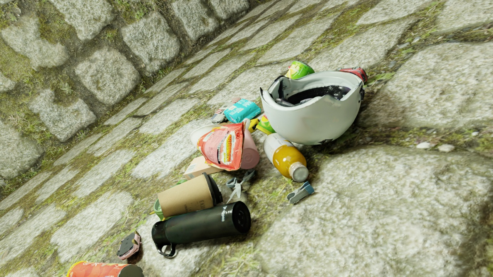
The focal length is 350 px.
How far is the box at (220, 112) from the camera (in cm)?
135.4
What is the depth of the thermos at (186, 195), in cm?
85.4
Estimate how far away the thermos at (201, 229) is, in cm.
78.2
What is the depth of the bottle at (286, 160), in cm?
82.5
